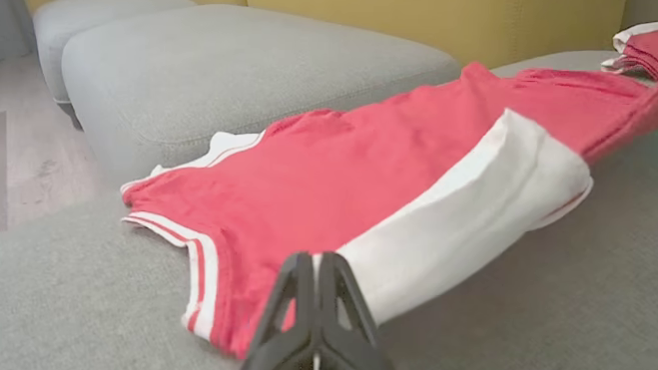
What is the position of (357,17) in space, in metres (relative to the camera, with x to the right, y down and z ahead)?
(0.064, -0.370, 1.117)

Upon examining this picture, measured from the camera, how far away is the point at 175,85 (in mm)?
745

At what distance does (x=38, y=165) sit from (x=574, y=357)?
1583 mm

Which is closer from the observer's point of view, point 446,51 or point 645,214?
point 645,214

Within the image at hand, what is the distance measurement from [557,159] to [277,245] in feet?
0.539

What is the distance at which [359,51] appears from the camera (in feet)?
2.676

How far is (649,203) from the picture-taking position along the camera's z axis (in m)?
0.312

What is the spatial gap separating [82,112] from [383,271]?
47.08 inches

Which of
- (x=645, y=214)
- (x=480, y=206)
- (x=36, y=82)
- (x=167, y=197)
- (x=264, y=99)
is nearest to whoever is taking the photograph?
(x=480, y=206)

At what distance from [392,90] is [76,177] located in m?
1.015

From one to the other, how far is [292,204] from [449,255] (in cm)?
21.3

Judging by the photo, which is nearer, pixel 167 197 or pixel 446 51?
pixel 167 197

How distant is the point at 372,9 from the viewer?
3.492 feet

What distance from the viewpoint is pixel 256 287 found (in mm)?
250

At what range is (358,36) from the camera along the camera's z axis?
0.935 m

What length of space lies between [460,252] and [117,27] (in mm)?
1357

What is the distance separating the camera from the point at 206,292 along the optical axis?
248mm

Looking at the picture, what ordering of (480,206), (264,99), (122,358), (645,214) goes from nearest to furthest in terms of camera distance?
(480,206) → (122,358) → (645,214) → (264,99)

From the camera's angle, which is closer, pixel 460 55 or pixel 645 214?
pixel 645 214

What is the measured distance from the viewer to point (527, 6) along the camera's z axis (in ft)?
2.590

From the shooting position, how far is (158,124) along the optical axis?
657 millimetres

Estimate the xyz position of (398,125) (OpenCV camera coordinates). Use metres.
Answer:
(0.060, -0.051, 0.425)

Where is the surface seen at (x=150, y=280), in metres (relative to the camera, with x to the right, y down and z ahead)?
(-0.105, 0.056, 0.280)
